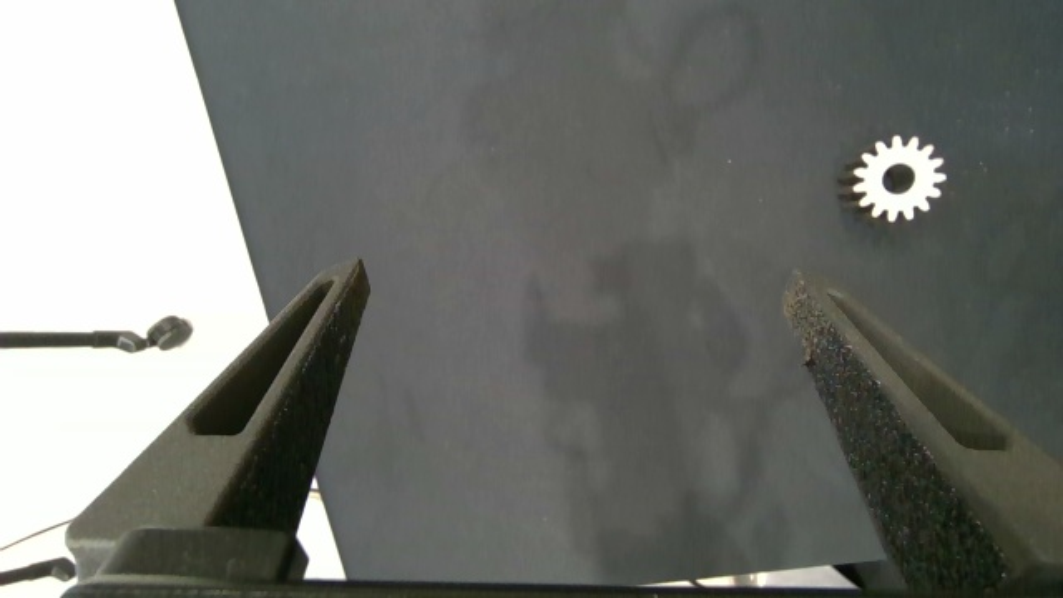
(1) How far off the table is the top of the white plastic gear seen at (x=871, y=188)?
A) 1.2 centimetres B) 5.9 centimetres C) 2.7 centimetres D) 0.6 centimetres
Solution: C
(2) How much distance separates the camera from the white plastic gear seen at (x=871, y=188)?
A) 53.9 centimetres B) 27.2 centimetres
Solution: B
